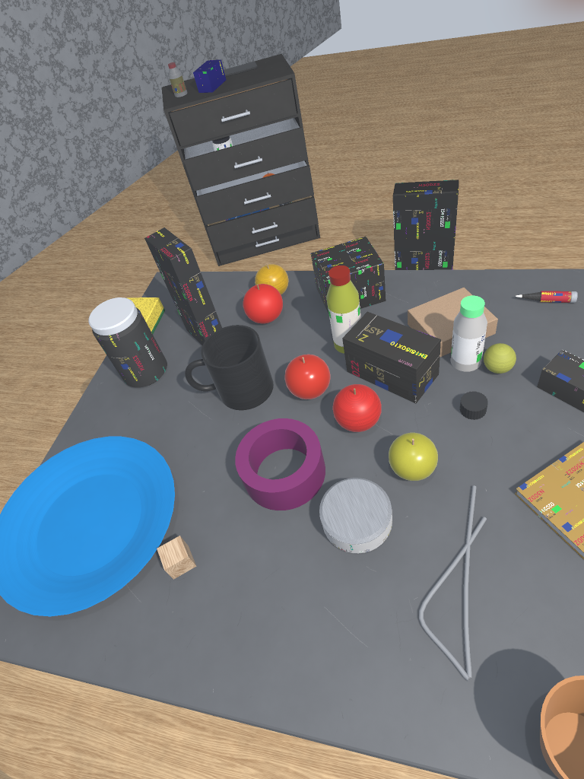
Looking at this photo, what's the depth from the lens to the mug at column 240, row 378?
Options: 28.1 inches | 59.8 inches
28.1 inches

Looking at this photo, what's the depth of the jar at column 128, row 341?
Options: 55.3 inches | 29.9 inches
29.9 inches

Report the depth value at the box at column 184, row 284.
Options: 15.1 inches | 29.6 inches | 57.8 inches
29.6 inches

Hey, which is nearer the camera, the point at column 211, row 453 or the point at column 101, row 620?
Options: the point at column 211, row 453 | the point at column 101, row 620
the point at column 101, row 620

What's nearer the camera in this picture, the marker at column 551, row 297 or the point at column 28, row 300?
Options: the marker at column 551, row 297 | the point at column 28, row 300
the marker at column 551, row 297

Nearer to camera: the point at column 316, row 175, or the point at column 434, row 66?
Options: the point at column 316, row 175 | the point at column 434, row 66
the point at column 316, row 175

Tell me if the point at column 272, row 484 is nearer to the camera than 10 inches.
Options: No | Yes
No

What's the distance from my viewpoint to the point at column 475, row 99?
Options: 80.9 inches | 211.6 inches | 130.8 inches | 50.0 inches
130.8 inches

